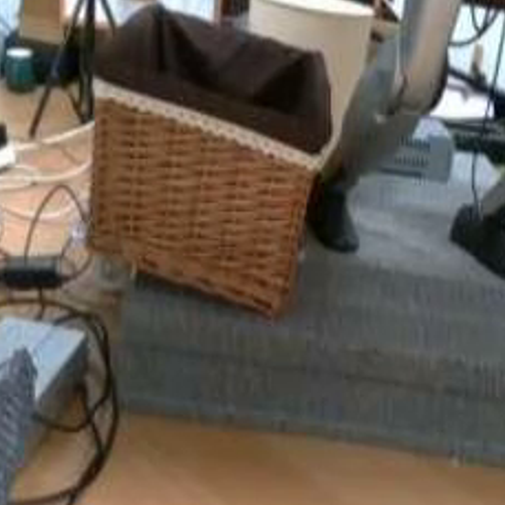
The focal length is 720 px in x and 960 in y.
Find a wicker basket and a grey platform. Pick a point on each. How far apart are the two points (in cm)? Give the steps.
Wicker basket: at (199, 197), depth ≈ 96.3 cm
Grey platform: at (400, 345), depth ≈ 100.1 cm
Gap across the image ≈ 31.4 cm
Depth gap = 100.1 − 96.3 = 3.8 cm
Total distance = √(gap across the image² + depth gap²) = √(31.4² + 3.8²) = 31.6 cm
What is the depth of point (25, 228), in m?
1.453
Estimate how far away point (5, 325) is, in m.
1.042
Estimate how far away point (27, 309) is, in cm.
120.4
